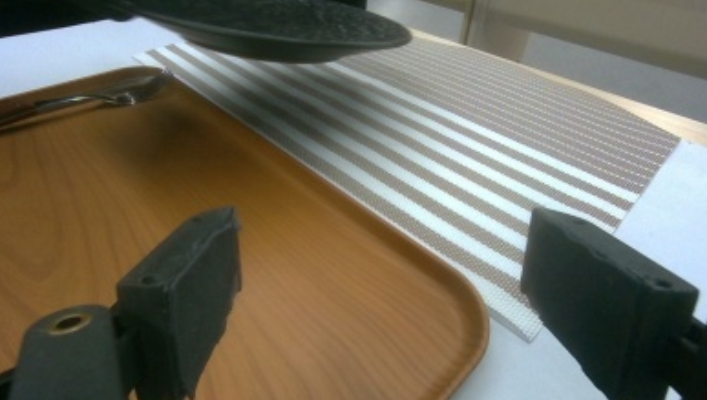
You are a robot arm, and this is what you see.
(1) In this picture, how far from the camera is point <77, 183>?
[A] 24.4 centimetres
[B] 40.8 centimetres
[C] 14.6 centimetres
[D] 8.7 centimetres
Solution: A
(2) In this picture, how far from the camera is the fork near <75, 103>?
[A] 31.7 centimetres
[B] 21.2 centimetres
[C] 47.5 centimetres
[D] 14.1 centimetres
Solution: A
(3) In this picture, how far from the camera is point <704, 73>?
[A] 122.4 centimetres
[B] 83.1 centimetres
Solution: A
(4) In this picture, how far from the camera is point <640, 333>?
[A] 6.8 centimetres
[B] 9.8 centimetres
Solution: A
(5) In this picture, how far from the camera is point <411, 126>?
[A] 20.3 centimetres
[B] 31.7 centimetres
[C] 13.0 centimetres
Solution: B
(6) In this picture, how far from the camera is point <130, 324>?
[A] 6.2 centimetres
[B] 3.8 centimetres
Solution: A
